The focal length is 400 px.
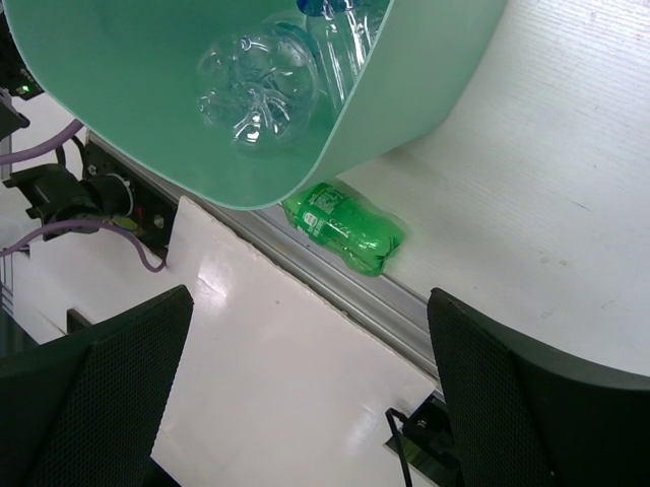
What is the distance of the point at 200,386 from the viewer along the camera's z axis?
0.662 metres

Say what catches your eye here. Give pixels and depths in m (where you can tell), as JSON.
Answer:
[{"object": "clear unlabelled bottle", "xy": [254, 86]}, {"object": "blue-label bottle", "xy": [340, 25], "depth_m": 0.271}]

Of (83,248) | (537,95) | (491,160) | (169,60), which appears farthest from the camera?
(83,248)

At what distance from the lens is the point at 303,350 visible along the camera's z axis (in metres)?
0.524

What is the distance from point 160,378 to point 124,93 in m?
0.179

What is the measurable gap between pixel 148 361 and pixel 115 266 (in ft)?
2.093

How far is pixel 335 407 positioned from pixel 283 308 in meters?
0.150

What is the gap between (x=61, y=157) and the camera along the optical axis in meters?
0.598

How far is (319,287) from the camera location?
48.9 cm

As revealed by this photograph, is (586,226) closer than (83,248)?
Yes

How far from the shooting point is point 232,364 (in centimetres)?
60.4

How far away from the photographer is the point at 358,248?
0.385 meters

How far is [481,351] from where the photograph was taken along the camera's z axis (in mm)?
97

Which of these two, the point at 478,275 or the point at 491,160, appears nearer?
the point at 491,160

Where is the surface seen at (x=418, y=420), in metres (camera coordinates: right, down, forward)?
(0.113, 0.206, 0.477)

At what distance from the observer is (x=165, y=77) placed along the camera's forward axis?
0.254 meters

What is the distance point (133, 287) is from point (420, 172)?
1.713ft

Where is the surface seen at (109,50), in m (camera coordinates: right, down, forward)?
(-0.129, -0.119, 0.234)
